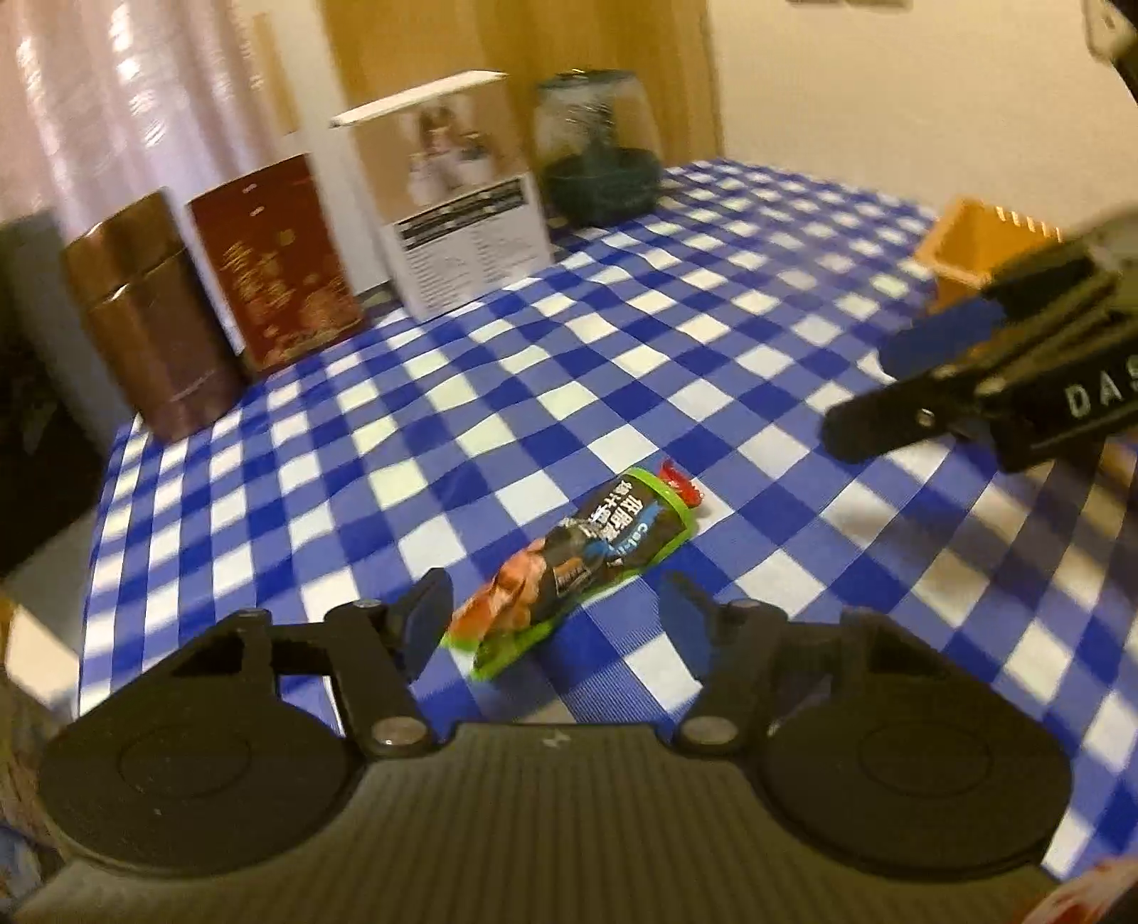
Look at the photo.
Width-wise, the green-topped snack pouch at (x=638, y=517) comes in at 2.9 centimeters.
